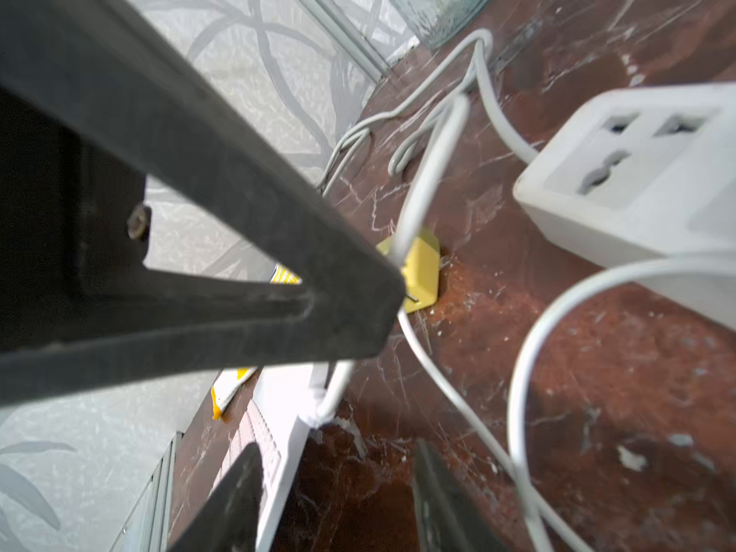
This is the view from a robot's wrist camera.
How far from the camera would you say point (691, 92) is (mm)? I'd estimate 107 millimetres.
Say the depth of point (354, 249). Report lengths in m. About 0.047 metres.
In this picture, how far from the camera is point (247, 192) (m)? 0.041 metres, roughly.
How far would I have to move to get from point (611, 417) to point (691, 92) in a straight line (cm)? ~9.7 centimetres
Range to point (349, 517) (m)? 0.157 metres, roughly.
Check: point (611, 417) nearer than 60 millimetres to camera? nope
